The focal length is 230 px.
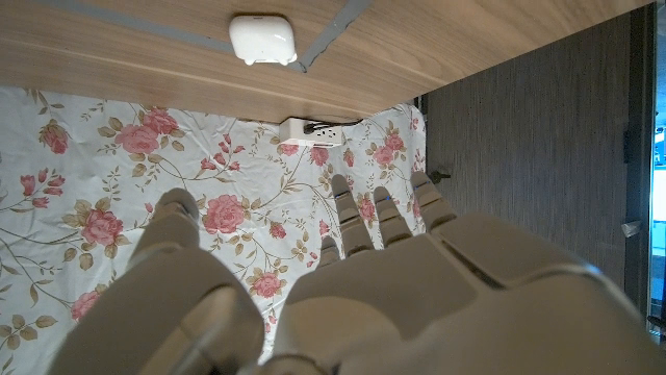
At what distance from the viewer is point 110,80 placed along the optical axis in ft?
1.115

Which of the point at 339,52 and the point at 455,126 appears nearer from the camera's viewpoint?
the point at 339,52

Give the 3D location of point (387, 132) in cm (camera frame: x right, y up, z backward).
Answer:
(17.7, 16.4, -68.5)

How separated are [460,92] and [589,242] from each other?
39.20 inches

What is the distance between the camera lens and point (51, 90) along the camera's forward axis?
1.218 feet

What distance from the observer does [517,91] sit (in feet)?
4.089

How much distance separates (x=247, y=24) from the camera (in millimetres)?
208

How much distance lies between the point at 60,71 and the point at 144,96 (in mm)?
95

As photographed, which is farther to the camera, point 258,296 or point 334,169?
point 334,169

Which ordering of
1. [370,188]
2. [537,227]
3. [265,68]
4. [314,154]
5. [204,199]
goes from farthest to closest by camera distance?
[537,227], [370,188], [314,154], [204,199], [265,68]

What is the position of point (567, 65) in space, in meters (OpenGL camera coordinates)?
(1.114, 0.545, -1.075)

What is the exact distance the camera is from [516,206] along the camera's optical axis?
127.7 centimetres

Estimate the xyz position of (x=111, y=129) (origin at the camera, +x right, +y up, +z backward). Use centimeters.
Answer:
(-38.6, 10.4, -41.4)

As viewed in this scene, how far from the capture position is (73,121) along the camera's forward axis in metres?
0.390

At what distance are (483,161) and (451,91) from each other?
50.6cm

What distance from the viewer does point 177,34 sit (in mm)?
239

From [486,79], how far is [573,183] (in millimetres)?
686

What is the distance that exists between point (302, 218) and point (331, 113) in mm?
250

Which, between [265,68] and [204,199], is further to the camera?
[204,199]

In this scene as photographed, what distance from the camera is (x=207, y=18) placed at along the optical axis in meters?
0.217

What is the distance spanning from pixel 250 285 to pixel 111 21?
47.2cm

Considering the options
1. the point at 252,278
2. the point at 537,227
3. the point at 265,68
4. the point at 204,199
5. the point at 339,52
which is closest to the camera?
the point at 339,52

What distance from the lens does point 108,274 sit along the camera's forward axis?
16.44 inches
